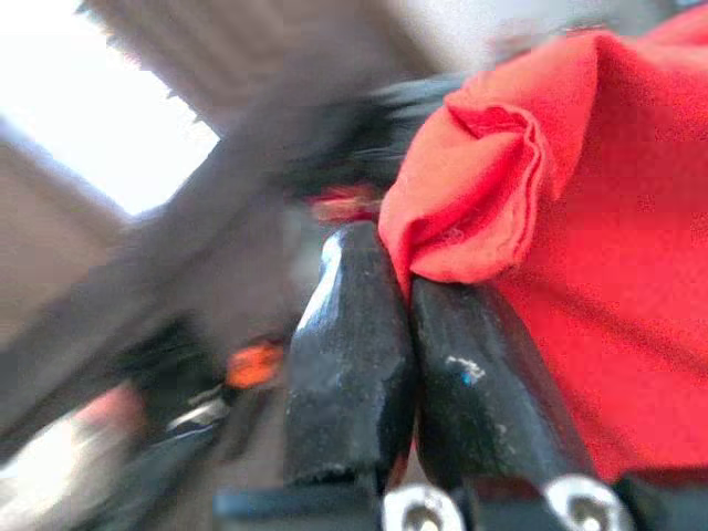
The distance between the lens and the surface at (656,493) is 0.053 m.
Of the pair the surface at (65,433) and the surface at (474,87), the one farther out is the surface at (65,433).
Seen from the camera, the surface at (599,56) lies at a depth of 0.075 m.
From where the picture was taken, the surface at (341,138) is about 0.850 m away.
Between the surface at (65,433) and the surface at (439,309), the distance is 1.094 m.
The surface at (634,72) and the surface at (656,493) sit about 0.064 m from each other.
